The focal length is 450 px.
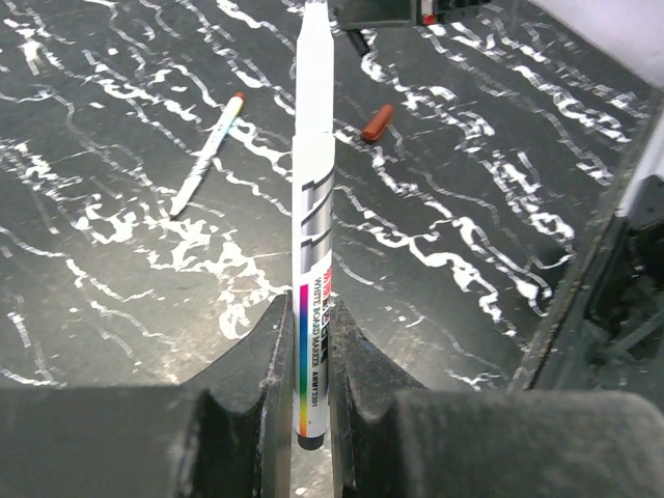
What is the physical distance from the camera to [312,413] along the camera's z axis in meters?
0.119

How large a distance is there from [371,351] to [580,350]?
0.361 metres

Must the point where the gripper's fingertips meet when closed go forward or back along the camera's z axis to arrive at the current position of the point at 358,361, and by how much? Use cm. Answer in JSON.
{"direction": "back", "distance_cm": 5.7}

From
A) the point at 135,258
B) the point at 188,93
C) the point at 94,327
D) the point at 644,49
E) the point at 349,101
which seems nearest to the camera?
the point at 94,327

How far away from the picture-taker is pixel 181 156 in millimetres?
367

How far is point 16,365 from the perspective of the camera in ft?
0.933

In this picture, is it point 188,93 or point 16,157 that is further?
point 188,93

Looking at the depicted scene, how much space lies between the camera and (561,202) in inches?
17.52

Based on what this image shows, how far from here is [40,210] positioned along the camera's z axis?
324mm

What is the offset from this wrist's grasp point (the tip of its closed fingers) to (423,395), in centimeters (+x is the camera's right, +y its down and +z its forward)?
(1.4, -0.9, -11.5)

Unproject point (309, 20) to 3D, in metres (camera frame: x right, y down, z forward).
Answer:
(-0.005, -0.047, 0.093)

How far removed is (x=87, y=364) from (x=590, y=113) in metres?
0.547

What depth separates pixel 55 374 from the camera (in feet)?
0.945

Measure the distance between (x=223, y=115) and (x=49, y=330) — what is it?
217mm

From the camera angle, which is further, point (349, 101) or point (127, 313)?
point (349, 101)

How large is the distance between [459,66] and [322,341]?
44.5 centimetres

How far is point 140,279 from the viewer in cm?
32.3

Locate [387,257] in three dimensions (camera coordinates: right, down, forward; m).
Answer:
(0.046, 0.007, 0.378)

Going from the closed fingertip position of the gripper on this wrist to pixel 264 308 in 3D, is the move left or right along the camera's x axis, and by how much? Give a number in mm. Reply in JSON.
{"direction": "left", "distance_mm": 45}

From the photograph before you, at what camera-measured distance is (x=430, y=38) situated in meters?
0.486

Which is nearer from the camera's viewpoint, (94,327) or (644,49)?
(94,327)

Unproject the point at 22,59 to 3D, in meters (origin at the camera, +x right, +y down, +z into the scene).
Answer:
(-0.260, -0.159, 0.366)

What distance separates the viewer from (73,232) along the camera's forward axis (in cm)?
32.4

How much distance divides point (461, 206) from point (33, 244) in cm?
35.0

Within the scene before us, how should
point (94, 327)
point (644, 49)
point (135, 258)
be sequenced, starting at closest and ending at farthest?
1. point (94, 327)
2. point (135, 258)
3. point (644, 49)

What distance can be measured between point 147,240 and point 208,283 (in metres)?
0.057

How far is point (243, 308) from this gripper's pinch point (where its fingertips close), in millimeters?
196
